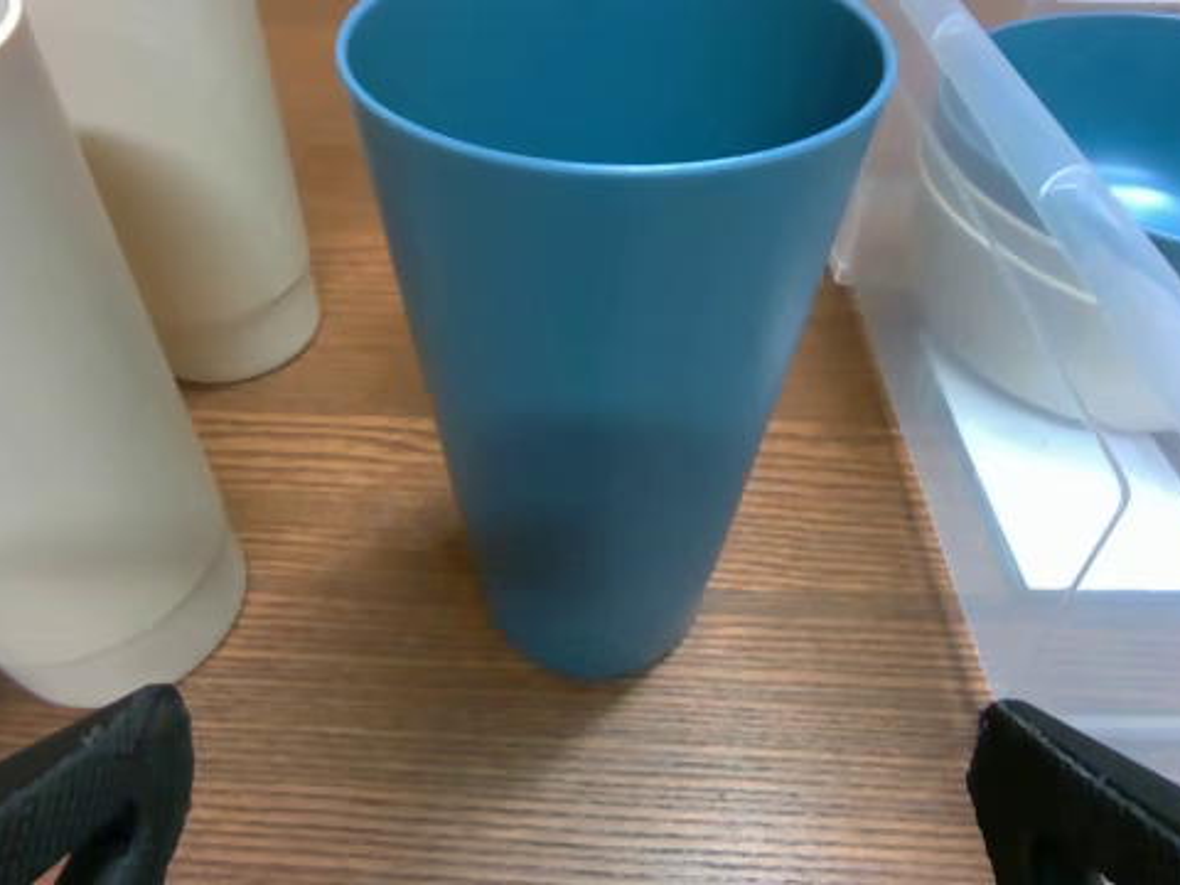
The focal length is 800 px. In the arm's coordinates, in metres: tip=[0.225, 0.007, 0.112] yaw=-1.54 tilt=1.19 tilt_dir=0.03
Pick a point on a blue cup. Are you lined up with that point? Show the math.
Blue cup: pixel (610, 320)
Spot straight below the gripper: below the picture
Gap right in the picture ≈ 0.003 m
Gap up in the picture ≈ 0.058 m
Picture right, in the arm's axes = (cos(yaw), sin(yaw)) = (cos(-1.54), sin(-1.54)) = (0.031, -1.000)
Picture up, in the arm's axes = (-sin(yaw), cos(yaw)) = (1.000, 0.031)
Move = gap right * picture right + gap up * picture up = 0.003 * (0.031, -1.000) + 0.058 * (1.000, 0.031) = (0.058, -0.001) m
Goal = tip + move = (0.225, 0.007) + (0.058, -0.001) = (0.283, 0.006) m
Distance to move = sqrt(0.058^2 + (-0.001)^2) = 0.058 m
Lined up (within 0.02 m)? 0.058 >= 0.02, so no
